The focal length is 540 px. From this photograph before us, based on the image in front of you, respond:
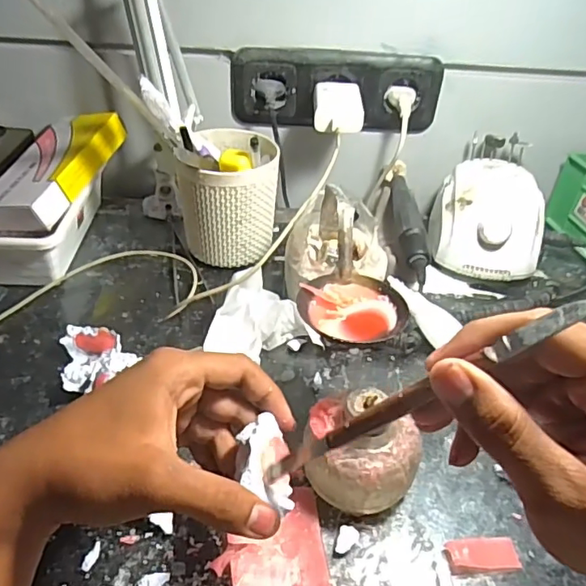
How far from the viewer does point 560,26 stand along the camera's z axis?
0.718 meters

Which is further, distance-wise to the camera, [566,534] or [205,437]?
[205,437]

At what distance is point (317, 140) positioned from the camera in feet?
2.025

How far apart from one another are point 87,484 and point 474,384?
0.577 feet

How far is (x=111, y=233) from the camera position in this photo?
0.582 meters

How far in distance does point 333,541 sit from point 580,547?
16.4 centimetres

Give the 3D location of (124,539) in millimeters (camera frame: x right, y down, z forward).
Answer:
(-103, 150, 330)

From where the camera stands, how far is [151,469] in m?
0.249

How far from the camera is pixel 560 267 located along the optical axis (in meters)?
0.578

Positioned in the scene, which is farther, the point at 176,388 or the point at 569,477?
the point at 176,388

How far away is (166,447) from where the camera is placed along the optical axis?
0.266 meters

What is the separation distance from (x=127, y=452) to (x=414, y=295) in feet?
0.922

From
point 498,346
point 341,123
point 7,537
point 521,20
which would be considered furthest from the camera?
point 521,20

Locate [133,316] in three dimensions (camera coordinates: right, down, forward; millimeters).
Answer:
(-143, 21, 482)

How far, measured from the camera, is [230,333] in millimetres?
413

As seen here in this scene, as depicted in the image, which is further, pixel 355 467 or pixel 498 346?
pixel 355 467

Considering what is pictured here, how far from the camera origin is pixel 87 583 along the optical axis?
1.015ft

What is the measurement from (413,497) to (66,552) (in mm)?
220

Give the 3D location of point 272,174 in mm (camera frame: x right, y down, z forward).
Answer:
(-19, -110, 501)

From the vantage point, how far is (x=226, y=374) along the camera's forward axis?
0.303 meters

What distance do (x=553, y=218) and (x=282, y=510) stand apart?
1.681 feet

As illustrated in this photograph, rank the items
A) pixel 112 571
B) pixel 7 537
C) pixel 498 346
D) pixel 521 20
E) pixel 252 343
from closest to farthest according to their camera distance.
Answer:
pixel 498 346
pixel 7 537
pixel 112 571
pixel 252 343
pixel 521 20

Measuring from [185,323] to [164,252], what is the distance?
0.099m
